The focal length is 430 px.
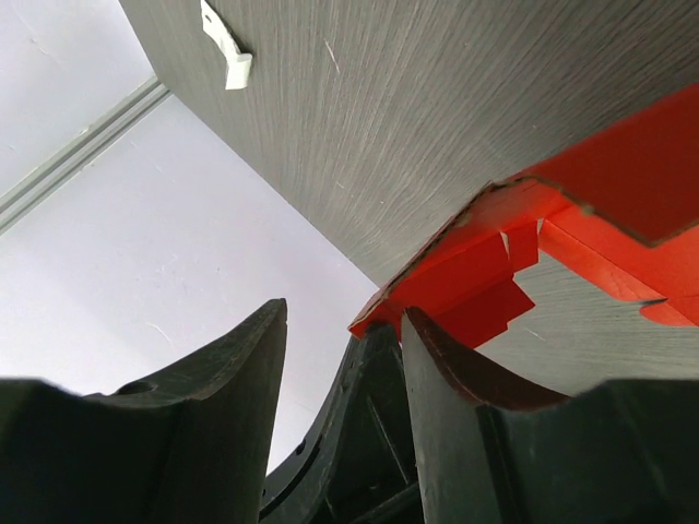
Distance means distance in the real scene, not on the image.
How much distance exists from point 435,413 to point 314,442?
14.4 cm

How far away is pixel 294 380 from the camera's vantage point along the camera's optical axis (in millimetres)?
719

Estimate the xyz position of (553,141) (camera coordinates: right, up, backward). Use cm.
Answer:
(9.7, 5.8, -20.4)

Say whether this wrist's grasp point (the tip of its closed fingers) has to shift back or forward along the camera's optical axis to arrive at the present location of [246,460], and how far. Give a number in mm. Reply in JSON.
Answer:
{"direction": "back", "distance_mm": 55}

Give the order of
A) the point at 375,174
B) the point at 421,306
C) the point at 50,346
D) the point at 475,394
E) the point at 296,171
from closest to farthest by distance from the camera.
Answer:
the point at 475,394, the point at 421,306, the point at 375,174, the point at 296,171, the point at 50,346

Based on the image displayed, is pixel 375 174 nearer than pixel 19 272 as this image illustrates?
Yes

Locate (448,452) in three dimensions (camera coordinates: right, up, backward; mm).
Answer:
(18, -36, -81)

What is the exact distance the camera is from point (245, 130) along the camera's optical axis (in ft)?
1.83

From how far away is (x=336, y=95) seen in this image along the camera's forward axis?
319 mm

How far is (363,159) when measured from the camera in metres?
0.37

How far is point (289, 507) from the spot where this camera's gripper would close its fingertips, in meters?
0.12

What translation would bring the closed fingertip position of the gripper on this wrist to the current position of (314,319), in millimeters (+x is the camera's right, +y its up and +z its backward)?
(-61, -81, -586)

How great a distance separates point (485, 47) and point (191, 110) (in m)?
0.61

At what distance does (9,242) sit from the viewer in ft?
2.20

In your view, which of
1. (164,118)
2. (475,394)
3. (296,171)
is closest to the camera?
(475,394)

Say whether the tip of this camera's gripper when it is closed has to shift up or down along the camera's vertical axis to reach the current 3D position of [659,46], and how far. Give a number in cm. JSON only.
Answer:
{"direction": "up", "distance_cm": 9.0}

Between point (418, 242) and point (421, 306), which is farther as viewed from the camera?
point (418, 242)

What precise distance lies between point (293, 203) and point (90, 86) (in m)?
0.34

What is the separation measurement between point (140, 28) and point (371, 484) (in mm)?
603

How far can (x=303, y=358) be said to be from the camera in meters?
0.72

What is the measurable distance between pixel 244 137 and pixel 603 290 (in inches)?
18.85

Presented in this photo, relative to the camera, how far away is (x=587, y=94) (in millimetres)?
173

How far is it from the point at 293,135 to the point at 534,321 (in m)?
0.30

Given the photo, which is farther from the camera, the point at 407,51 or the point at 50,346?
the point at 50,346

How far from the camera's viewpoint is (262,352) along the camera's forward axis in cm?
11.0

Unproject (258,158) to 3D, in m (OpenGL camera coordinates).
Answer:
(-0.134, 0.149, -0.618)

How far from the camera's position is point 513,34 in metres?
0.18
